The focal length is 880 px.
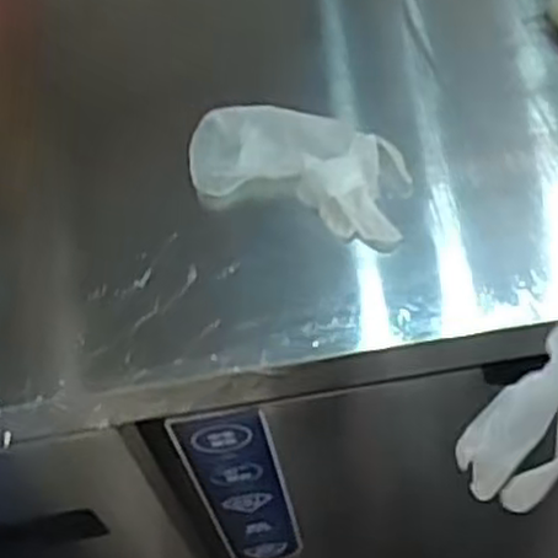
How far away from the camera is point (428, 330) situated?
60.8 cm

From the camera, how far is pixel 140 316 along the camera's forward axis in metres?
0.637

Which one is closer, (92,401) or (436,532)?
(92,401)

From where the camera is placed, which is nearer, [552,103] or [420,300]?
[420,300]

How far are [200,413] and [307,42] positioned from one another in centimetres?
106.0

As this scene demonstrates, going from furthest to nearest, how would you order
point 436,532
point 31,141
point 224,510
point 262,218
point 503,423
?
point 31,141 > point 436,532 > point 224,510 > point 262,218 > point 503,423

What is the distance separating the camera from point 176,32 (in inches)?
60.30

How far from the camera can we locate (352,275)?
63.9 cm

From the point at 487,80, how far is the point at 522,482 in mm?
439

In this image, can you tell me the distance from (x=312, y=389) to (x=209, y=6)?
39.35 inches

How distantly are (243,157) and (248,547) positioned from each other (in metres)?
0.424

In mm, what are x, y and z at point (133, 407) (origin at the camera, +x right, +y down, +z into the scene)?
(-95, 85, 614)

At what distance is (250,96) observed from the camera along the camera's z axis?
5.647 feet

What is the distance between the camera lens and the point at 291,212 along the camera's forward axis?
2.231 feet

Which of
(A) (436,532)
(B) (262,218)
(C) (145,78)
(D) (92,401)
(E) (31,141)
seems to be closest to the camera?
(D) (92,401)

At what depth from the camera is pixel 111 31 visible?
1492 mm

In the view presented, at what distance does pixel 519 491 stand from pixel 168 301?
329mm

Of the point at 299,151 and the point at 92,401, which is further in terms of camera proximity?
the point at 299,151

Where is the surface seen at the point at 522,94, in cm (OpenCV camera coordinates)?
(20.7, -15.7, 72.3)

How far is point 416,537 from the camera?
39.17 inches

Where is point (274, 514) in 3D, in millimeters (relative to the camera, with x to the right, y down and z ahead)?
(-2, 219, 852)

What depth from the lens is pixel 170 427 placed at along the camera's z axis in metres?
0.674

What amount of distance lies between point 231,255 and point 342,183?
0.098m
